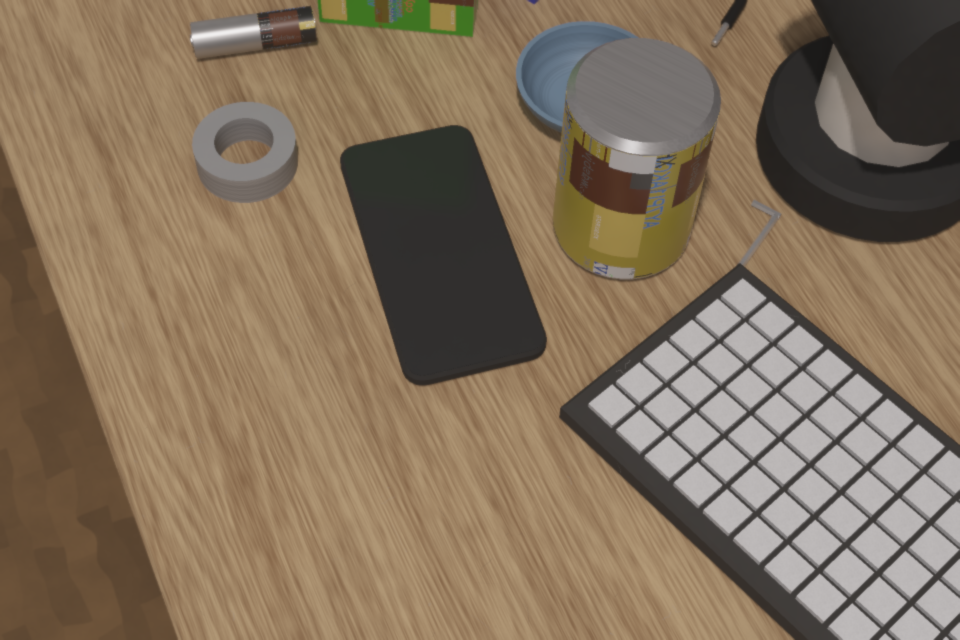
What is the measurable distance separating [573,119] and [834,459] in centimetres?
20.3

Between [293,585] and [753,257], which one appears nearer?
[293,585]

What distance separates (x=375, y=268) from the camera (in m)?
0.770

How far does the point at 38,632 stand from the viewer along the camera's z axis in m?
1.630

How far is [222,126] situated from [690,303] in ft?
0.885

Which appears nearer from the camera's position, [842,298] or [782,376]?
[782,376]

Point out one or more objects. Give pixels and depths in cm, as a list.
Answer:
- phone (441, 255): 77.5 cm
- battery (253, 32): 84.5 cm

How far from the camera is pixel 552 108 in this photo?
83.7 cm

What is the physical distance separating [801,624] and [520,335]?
0.649 ft

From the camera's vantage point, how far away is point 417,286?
0.764 metres

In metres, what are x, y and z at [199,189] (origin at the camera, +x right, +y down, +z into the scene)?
(-0.152, -0.071, 0.805)

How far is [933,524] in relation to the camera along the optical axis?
69.1 cm

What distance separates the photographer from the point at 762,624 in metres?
0.677

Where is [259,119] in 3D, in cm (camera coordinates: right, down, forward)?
(-12.0, -10.9, 80.8)

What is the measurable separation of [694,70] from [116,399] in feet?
1.066

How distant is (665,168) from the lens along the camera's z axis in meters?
0.699

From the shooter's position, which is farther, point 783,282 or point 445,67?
point 445,67

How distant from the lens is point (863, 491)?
0.696 meters
